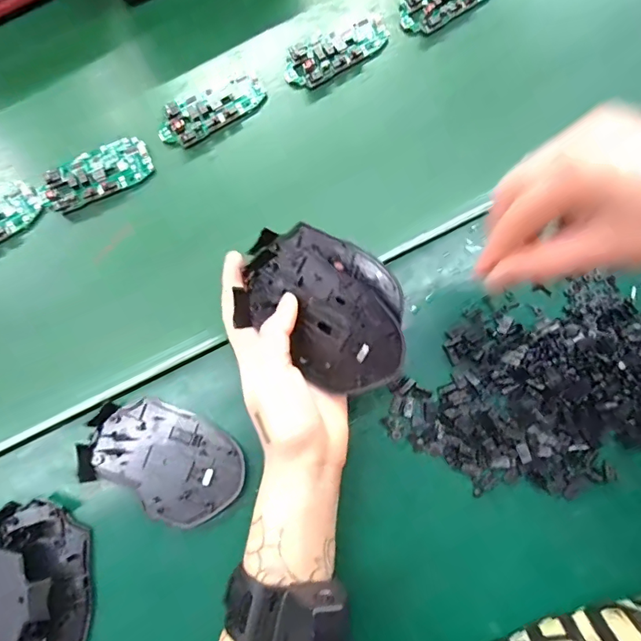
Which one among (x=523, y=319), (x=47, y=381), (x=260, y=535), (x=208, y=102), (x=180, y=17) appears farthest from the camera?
(x=47, y=381)

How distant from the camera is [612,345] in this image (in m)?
0.323

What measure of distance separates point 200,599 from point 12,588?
4.75 inches

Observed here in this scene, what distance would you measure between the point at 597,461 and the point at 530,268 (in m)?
0.173

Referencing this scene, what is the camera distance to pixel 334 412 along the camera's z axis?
29.4 cm

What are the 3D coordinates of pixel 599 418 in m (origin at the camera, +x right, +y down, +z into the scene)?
(0.201, 0.071, 0.317)

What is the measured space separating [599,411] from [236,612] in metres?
0.278

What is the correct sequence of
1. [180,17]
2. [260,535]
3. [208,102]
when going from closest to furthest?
[260,535] < [208,102] < [180,17]

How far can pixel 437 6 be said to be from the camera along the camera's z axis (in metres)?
0.404

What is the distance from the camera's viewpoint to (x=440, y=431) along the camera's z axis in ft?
1.050

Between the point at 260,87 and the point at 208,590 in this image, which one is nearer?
the point at 208,590

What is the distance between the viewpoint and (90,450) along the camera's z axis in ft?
1.049

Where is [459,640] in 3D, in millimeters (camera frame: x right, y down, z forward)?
(93, 215, 289)

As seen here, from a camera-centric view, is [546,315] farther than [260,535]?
Yes

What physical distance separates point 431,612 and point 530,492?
108 mm

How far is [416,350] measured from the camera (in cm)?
34.2

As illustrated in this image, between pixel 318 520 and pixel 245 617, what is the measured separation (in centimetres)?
6.7

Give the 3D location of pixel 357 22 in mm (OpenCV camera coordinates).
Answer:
(33, -268, 412)

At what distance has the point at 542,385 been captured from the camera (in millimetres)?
320

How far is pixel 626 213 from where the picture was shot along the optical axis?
19.2cm

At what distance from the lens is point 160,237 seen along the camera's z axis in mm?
404

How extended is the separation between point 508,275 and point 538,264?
1.8 cm

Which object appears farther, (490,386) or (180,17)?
(180,17)
